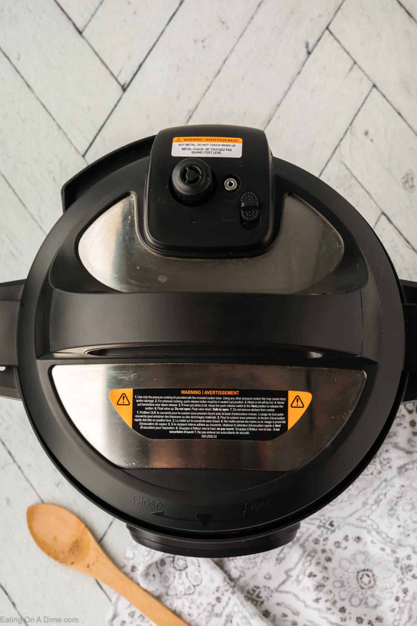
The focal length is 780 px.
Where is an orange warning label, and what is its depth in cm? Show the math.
Position in the image: (211, 412)
Edge pixels: (115, 408), (304, 412)
Span in pixels = sqrt((304 - 115)^2 + (412 - 408)^2) = 189 px
Real span ≈ 15.1 cm
Depth = focal length * real span / span in pixels = 780 * 15.1 / 189 = 62.3 cm
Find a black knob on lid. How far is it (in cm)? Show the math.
Position in the image: (192, 181)
Edge pixels: (189, 158), (194, 203)
Span in pixels = sqrt((194 - 189)^2 + (203 - 158)^2) = 45 px
Real span ≈ 3.6 cm
Depth = focal length * real span / span in pixels = 780 * 3.6 / 45 = 62.4 cm
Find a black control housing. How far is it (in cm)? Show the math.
Position in the image: (208, 194)
Edge pixels: (144, 234), (270, 157)
Span in pixels = sqrt((270 - 144)^2 + (234 - 157)^2) = 148 px
Real span ≈ 11.9 cm
Depth = focal length * real span / span in pixels = 780 * 11.9 / 148 = 62.7 cm
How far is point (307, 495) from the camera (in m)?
0.624
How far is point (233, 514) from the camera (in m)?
0.616
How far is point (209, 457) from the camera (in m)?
0.621
